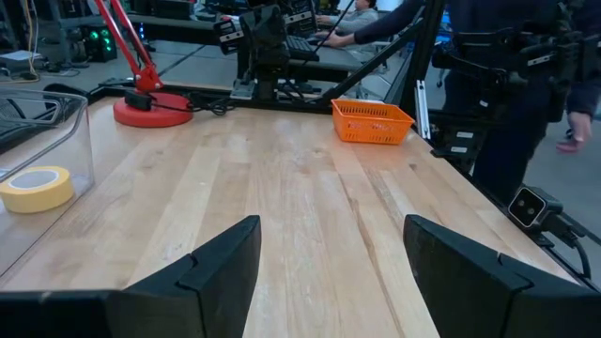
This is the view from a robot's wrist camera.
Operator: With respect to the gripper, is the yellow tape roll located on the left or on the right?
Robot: Confirmed: left.
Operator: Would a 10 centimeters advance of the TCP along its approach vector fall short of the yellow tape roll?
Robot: yes
